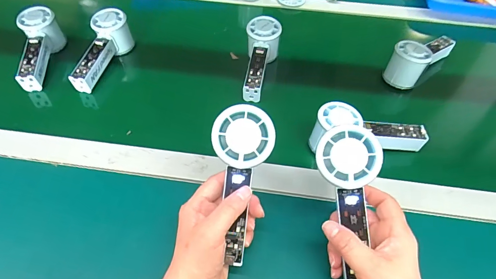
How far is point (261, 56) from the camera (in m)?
0.502
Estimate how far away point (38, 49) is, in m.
0.516
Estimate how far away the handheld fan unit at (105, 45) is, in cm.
53.6
